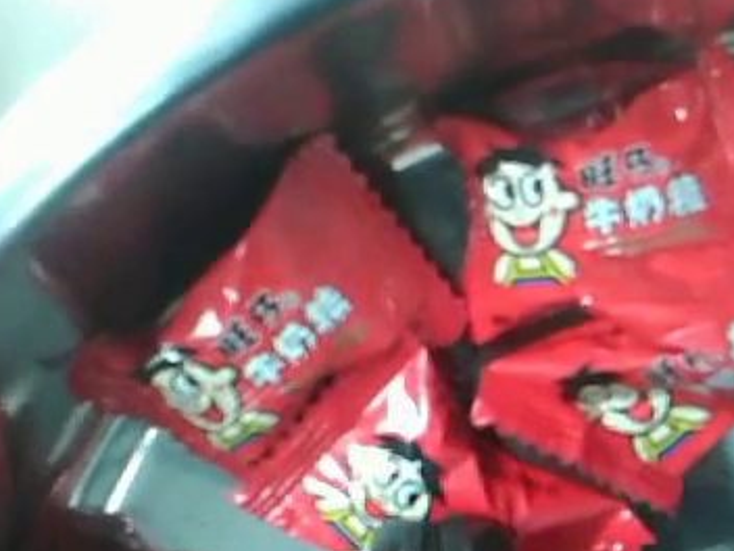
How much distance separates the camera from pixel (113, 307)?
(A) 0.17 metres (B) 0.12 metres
B
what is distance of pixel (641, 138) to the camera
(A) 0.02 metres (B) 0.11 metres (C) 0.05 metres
B
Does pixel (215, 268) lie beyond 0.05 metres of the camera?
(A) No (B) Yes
B
